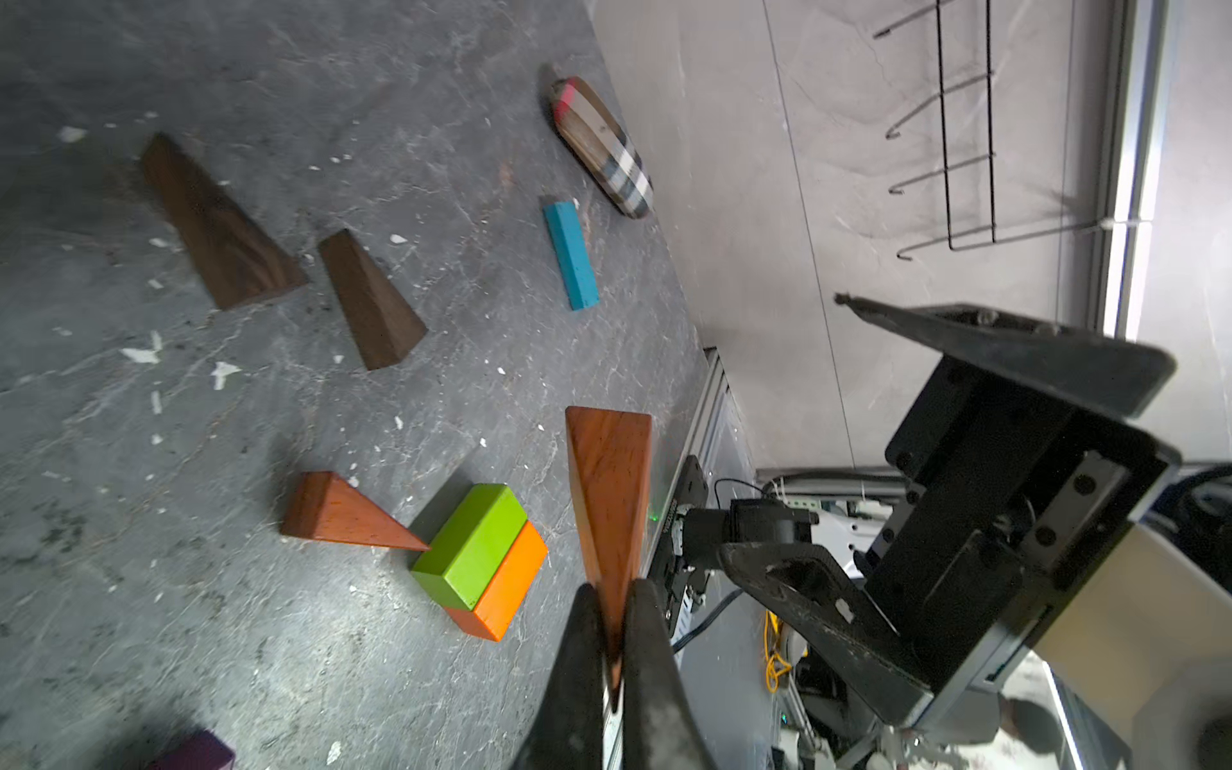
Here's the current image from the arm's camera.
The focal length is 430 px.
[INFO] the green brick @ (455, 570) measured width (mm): 38
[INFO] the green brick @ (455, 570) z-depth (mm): 227
